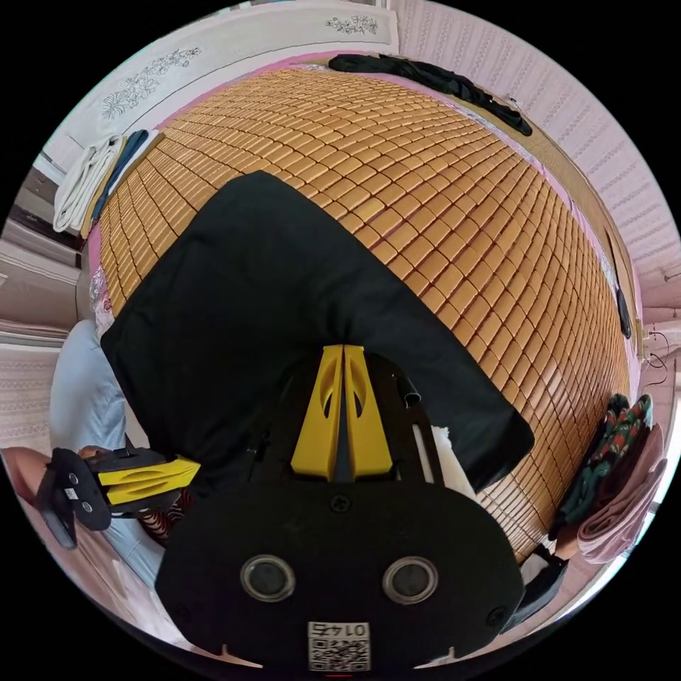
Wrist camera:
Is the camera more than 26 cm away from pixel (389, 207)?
no
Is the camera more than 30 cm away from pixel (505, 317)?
no
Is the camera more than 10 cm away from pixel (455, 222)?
yes
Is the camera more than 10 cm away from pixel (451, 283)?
yes
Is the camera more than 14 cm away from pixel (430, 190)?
yes
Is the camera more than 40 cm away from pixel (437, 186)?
no
